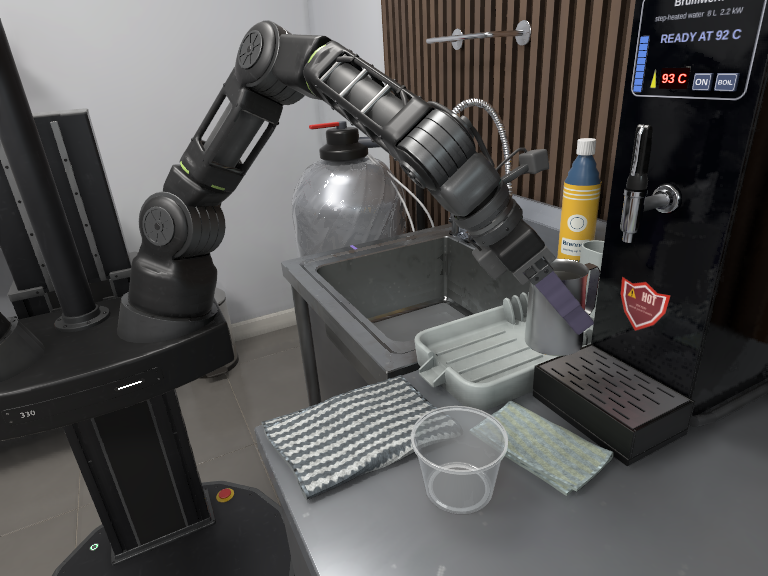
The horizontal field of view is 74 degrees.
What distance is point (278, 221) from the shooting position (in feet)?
8.39

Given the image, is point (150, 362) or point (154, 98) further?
point (154, 98)

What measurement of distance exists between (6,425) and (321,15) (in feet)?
6.55

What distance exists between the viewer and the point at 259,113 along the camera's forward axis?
2.449 ft

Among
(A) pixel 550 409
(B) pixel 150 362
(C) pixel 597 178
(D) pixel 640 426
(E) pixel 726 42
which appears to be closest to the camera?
(E) pixel 726 42

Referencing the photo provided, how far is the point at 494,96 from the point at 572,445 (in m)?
0.95

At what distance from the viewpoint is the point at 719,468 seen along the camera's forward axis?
1.978 feet

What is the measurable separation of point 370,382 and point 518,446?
0.51 m

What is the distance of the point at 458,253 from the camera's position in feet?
4.60

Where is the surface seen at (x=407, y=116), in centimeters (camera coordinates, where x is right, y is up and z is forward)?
(2.5, 18.3, 53.9)

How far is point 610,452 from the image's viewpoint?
2.027 ft

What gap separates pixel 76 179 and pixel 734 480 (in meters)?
1.10

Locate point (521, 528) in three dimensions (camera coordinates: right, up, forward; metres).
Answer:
(0.148, -0.259, 0.544)

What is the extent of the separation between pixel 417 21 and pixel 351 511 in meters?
1.41

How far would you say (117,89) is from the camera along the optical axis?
205.2 cm

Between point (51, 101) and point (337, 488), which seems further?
point (51, 101)

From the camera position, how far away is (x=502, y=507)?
570 mm

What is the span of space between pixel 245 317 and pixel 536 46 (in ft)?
6.54

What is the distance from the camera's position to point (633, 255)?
26.20 inches

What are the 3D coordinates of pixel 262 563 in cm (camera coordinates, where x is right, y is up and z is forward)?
(-28.7, -65.1, 119.2)

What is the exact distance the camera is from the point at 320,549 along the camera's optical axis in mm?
535

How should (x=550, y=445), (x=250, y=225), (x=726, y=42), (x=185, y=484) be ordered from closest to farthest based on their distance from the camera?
(x=726, y=42) < (x=550, y=445) < (x=185, y=484) < (x=250, y=225)

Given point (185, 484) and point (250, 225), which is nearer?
point (185, 484)
